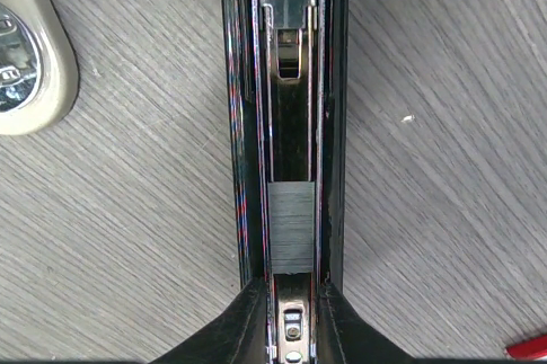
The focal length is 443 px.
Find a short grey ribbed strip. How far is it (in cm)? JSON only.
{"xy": [292, 230], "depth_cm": 12.4}
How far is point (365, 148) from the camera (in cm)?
13.9
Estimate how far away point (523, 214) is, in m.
0.155
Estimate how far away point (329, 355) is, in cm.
8.3
